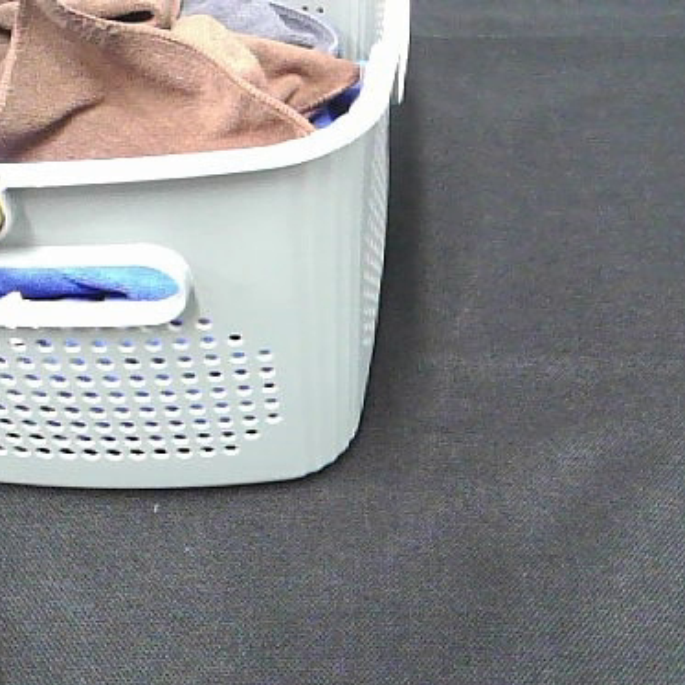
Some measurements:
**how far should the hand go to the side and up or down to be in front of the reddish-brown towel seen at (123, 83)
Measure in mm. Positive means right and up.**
(-112, 59)

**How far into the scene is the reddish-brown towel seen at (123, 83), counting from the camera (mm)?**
460

